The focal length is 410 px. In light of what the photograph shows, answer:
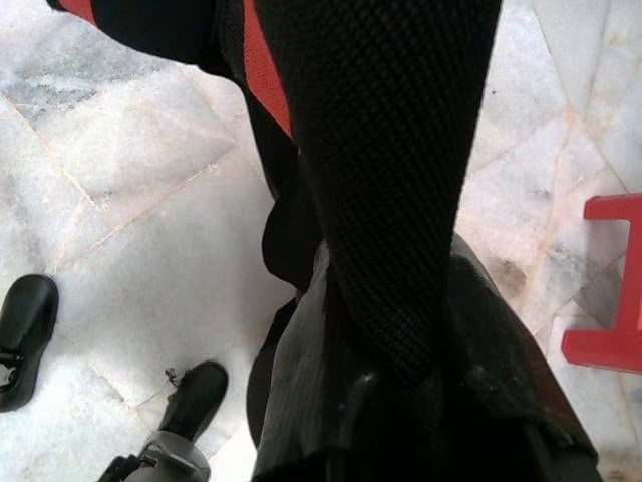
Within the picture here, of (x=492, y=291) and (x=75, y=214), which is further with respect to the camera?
(x=75, y=214)

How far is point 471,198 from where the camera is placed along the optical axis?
791mm

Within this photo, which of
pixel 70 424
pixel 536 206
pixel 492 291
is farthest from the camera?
pixel 536 206

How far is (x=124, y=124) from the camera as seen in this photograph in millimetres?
662

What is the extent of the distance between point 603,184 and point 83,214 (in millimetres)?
1003

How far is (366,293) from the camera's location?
0.185ft

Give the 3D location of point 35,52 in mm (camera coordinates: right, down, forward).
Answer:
(-465, -300, 649)

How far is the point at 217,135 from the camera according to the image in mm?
689

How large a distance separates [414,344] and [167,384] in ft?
2.168

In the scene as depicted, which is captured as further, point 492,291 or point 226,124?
point 226,124

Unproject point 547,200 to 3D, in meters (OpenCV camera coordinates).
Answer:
(0.461, -0.077, 0.824)

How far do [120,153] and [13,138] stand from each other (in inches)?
6.27

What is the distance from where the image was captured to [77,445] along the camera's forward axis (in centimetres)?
59.6

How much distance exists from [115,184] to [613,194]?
978mm

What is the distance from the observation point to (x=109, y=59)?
669 mm

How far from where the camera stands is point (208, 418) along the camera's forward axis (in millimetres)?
613

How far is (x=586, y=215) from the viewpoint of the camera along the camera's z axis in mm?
836

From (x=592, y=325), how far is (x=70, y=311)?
966mm

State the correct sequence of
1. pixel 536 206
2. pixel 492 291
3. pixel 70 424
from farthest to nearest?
pixel 536 206 > pixel 70 424 > pixel 492 291

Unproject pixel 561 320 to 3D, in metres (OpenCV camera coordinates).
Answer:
(0.483, 0.168, 0.812)

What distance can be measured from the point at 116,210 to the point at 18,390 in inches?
11.23

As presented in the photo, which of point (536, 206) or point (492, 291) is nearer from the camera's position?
point (492, 291)

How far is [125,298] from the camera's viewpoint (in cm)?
63.1
